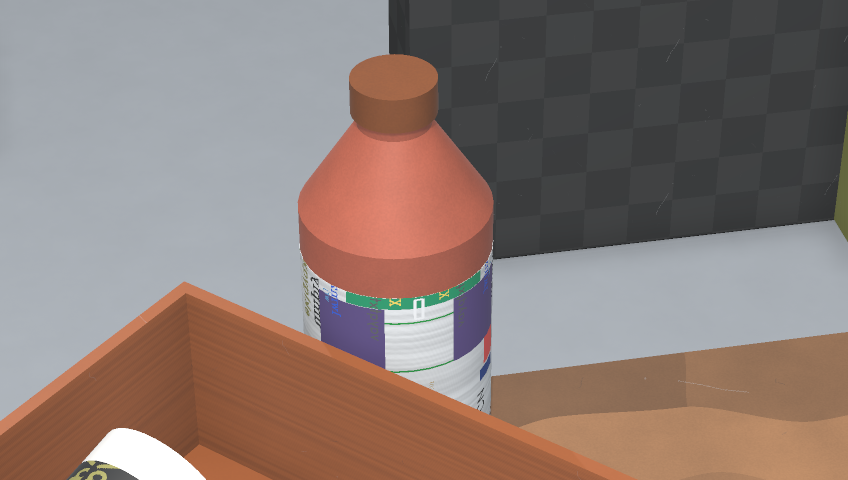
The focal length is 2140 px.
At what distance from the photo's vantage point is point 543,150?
2.223 metres

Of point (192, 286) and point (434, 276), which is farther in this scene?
point (192, 286)

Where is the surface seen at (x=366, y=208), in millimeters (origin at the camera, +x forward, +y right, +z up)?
(719, -19, 11)

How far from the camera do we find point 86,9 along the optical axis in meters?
2.750

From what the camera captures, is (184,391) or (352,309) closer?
(352,309)

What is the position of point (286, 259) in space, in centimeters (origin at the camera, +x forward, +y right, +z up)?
(230.0, -14.8, -2.1)

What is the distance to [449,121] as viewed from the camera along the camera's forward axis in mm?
2180

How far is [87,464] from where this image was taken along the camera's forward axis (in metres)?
0.688

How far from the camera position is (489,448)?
0.716m

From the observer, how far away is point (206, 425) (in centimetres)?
80.5

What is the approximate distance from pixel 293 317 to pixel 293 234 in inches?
5.88

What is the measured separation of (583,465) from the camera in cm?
69.5

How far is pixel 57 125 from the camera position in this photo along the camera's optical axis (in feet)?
8.276

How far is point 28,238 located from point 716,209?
75.0 cm

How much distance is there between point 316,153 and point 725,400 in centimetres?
165.8

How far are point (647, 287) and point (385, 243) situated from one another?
155.7cm

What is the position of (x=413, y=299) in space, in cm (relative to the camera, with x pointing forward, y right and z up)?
(72.9, -0.4, -2.0)

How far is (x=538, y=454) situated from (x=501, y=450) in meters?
0.015

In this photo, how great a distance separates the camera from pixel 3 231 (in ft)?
7.696

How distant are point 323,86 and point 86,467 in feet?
6.307

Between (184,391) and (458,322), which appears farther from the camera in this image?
(184,391)
